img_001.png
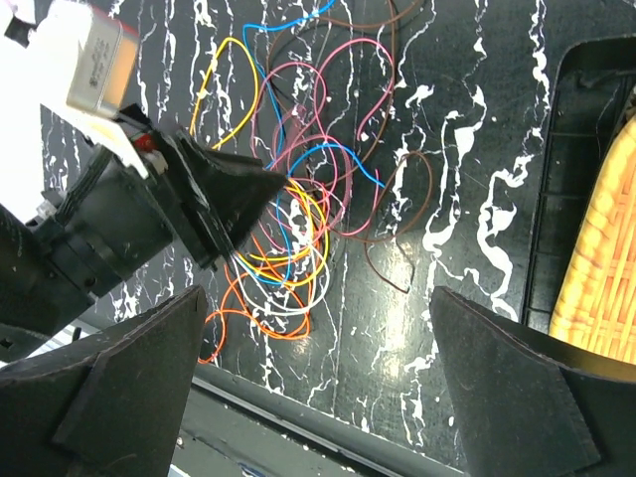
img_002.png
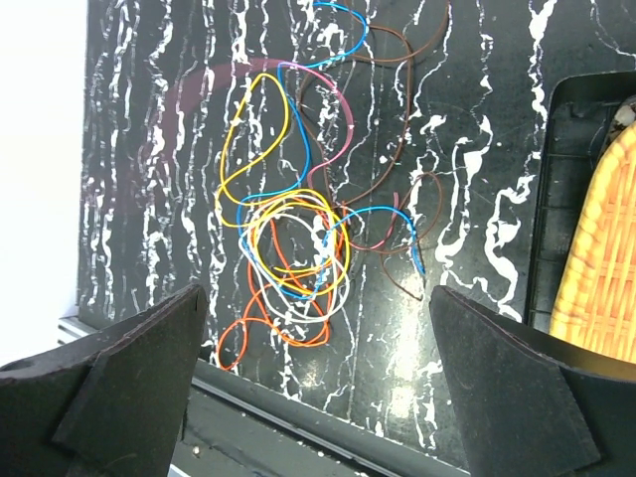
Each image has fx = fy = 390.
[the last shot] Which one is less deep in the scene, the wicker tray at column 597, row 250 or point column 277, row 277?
the wicker tray at column 597, row 250
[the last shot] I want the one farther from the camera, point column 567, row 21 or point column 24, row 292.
point column 24, row 292
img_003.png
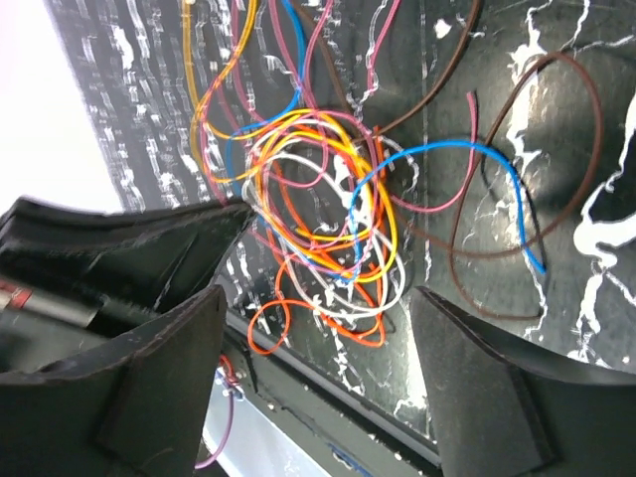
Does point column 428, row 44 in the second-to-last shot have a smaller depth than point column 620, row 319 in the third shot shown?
no
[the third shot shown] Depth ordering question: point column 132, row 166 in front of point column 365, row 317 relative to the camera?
no
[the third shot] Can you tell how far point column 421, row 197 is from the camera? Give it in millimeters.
approx. 196 millimeters
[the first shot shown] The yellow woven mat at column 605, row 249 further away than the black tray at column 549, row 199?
no
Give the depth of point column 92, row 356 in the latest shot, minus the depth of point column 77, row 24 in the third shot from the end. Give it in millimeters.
-79 millimeters
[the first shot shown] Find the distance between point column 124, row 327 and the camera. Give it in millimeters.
approx. 100 millimeters
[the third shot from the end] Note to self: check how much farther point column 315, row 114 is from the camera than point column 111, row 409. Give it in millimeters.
approx. 260 millimeters
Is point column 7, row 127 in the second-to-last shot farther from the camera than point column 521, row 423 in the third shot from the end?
yes
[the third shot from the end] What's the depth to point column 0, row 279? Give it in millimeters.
approx. 171 millimeters
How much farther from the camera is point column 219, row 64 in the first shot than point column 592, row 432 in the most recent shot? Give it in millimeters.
345 millimeters
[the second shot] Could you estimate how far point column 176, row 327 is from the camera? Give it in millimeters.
approx. 117 millimeters
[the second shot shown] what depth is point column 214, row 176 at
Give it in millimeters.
approx. 488 millimeters
